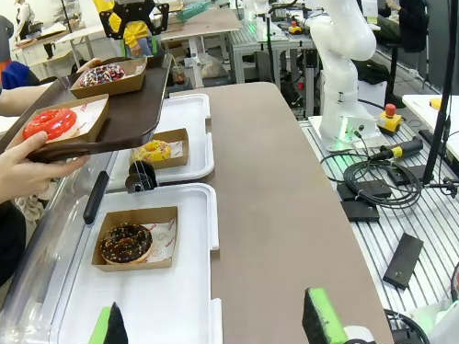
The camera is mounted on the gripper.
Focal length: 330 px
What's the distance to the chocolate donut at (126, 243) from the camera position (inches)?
22.5 inches

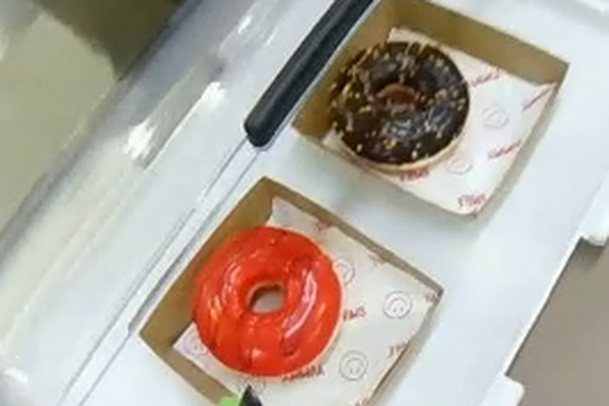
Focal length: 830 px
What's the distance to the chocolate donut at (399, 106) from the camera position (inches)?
21.3 inches

